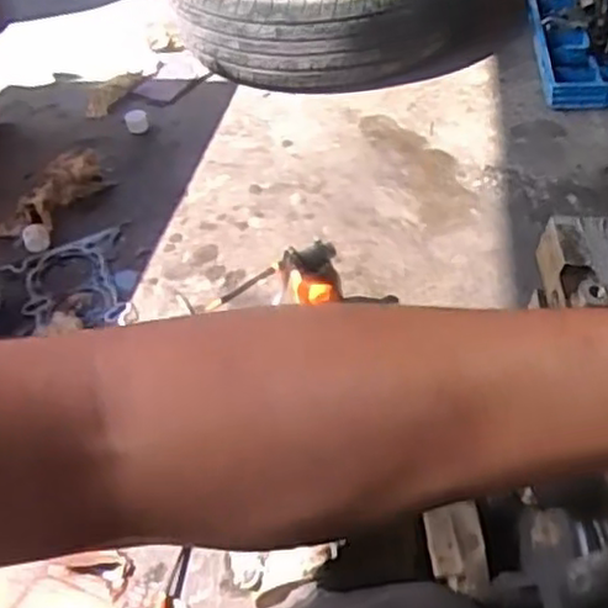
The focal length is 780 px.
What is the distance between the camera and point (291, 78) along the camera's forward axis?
1.514m

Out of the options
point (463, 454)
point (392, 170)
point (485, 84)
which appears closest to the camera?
point (463, 454)

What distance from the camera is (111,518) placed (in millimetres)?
282

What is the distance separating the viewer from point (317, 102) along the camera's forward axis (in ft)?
5.045

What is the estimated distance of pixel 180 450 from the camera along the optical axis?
27.4cm

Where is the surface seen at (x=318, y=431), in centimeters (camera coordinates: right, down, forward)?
(0.5, 4.1, 26.5)

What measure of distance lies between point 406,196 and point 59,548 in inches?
38.24

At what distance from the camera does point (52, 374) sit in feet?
0.911

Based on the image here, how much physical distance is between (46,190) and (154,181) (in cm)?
17.2

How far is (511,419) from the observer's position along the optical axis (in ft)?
0.849

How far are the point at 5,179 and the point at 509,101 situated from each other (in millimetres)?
915

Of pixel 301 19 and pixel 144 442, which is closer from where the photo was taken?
pixel 144 442

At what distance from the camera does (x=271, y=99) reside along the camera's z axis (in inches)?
59.08

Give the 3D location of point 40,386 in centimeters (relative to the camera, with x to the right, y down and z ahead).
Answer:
(-8.7, 2.6, 27.6)

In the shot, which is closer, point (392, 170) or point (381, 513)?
point (381, 513)

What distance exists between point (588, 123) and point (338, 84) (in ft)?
1.621

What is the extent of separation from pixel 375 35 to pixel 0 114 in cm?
73.9

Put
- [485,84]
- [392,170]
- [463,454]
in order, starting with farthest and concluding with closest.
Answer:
[485,84] → [392,170] → [463,454]

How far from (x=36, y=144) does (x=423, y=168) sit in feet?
2.422

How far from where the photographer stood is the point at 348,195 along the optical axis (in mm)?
1253

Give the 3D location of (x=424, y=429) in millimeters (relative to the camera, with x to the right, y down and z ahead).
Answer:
(40, 41, 260)

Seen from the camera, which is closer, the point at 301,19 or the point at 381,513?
the point at 381,513

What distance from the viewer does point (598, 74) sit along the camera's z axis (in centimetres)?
138.1
